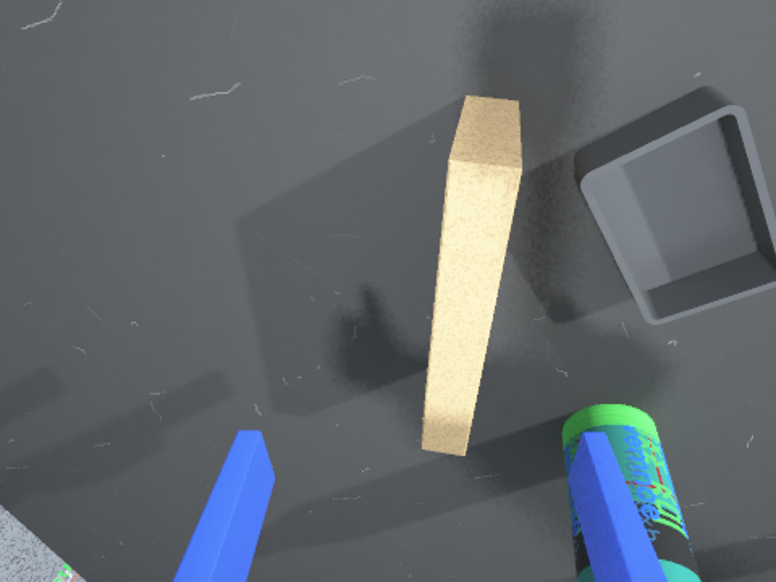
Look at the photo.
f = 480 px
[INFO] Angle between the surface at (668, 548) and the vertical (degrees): 0
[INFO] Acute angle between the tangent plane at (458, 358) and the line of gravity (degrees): 90
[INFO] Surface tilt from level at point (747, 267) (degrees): 90
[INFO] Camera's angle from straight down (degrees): 39
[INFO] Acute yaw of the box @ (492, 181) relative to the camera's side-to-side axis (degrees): 89
